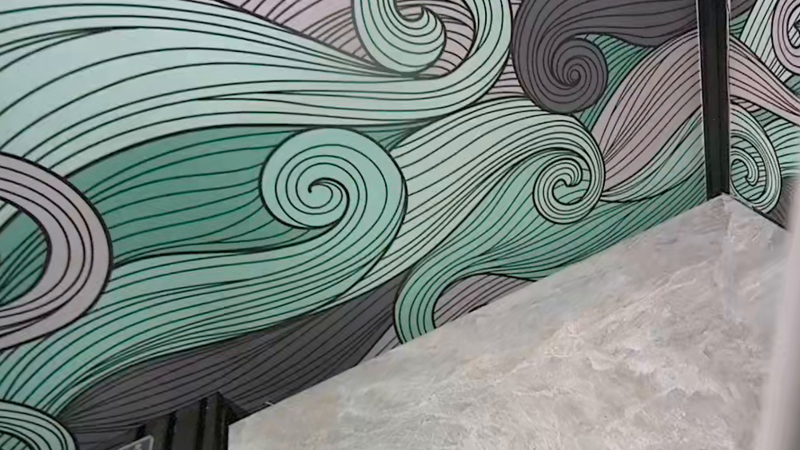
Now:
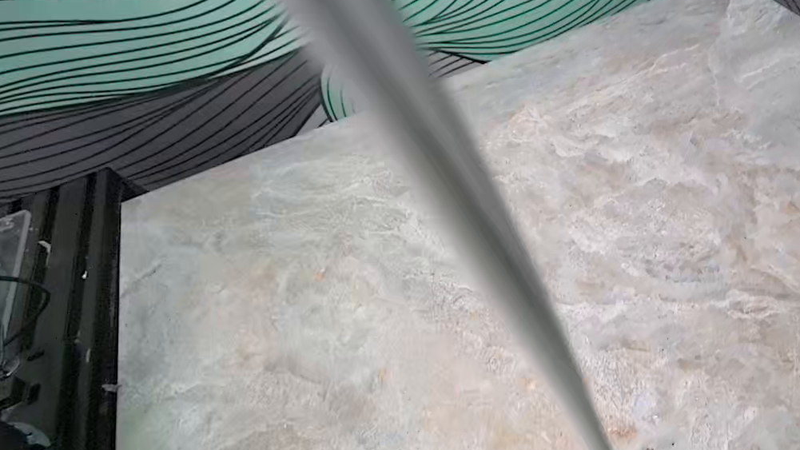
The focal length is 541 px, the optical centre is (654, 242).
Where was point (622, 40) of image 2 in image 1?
[641, 258]
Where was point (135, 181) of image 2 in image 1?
[238, 403]
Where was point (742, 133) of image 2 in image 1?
[746, 343]
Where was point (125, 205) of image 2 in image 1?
[232, 428]
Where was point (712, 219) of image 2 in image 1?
[726, 426]
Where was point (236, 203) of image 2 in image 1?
[325, 422]
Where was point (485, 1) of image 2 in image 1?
[530, 232]
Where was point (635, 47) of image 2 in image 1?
[653, 265]
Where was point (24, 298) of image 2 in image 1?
out of view
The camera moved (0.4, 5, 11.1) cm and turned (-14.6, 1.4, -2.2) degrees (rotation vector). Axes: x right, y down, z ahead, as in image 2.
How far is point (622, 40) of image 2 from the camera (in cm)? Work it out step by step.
In image 1: (641, 258)
Lens distortion: small, but non-square pixels can throw off triangulation
Estimated depth ≈ 64.2 cm
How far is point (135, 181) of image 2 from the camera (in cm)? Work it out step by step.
In image 1: (238, 403)
Lens distortion: small, but non-square pixels can throw off triangulation
Estimated depth ≈ 55.1 cm
